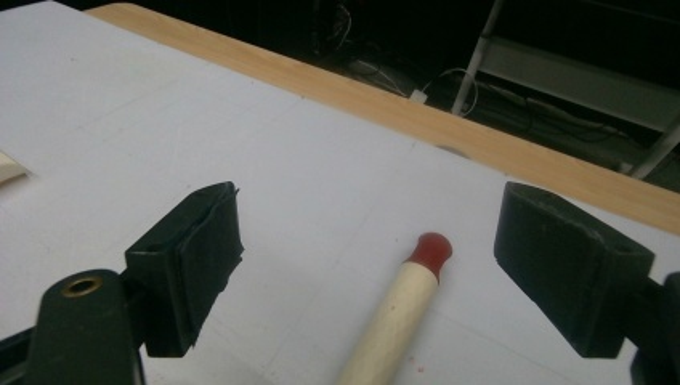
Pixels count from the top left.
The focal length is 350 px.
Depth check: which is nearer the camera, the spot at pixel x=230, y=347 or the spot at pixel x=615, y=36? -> the spot at pixel x=230, y=347
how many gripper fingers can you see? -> there are two gripper fingers, one on each side.
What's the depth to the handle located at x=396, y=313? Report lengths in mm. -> 174 mm
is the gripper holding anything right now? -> no, its jaws are open and there's nothing gripped between them.
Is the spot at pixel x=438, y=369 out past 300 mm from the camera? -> no
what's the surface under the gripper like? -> it's a table with a white top and a light wood edge.
